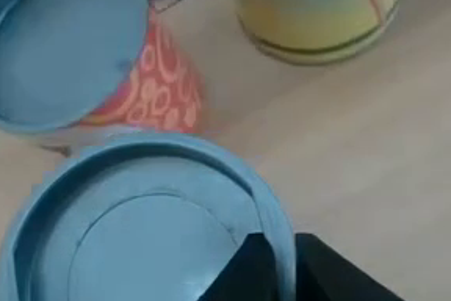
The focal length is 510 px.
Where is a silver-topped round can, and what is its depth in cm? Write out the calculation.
Location: (140, 251)
Endpoints: (3, 243), (293, 243)
Apparent size = 293 - 3 = 290 px
Actual size ~ 6.3 cm
Depth = focal length * actual size / apparent size = 510 * 6.3 / 290 = 11.1 cm
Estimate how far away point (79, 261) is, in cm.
11.3
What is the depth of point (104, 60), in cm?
16.0
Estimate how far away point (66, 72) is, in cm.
16.3
